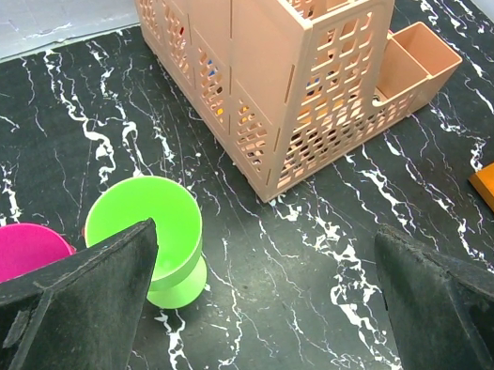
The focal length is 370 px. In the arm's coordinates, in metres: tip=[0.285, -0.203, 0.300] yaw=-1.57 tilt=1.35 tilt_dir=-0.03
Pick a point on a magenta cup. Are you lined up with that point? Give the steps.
Magenta cup: at (10, 250)
Going straight down, the gripper lands at: (233, 321)
Offset right in the image ≈ -0.169 m
Offset up in the image ≈ 0.027 m
Image right, in the arm's axes = (cos(yaw), sin(yaw)) = (cos(-1.57), sin(-1.57)) = (0.001, -1.000)
Image up, in the arm's axes = (-sin(yaw), cos(yaw)) = (1.000, 0.001)
Move = offset right · image right + offset up · image up = -0.169 · (0.001, -1.000) + 0.027 · (1.000, 0.001) = (0.027, 0.169) m
Target = tip + move = (0.285, -0.203) + (0.027, 0.169) = (0.312, -0.034) m
Distance to move = √(0.027² + 0.169²) = 0.171 m
Lined up (within 0.02 m)? 0.171 ≥ 0.02, so no
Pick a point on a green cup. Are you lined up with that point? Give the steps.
Green cup: at (140, 198)
Going straight down, the gripper lands at: (233, 321)
Offset right in the image ≈ -0.084 m
Offset up in the image ≈ 0.073 m
Image right, in the arm's axes = (cos(yaw), sin(yaw)) = (cos(-1.57), sin(-1.57)) = (0.001, -1.000)
Image up, in the arm's axes = (-sin(yaw), cos(yaw)) = (1.000, 0.001)
Move = offset right · image right + offset up · image up = -0.084 · (0.001, -1.000) + 0.073 · (1.000, 0.001) = (0.073, 0.084) m
Target = tip + move = (0.285, -0.203) + (0.073, 0.084) = (0.358, -0.119) m
Distance to move = √(0.073² + 0.084²) = 0.111 m
Lined up (within 0.02 m)? 0.111 ≥ 0.02, so no
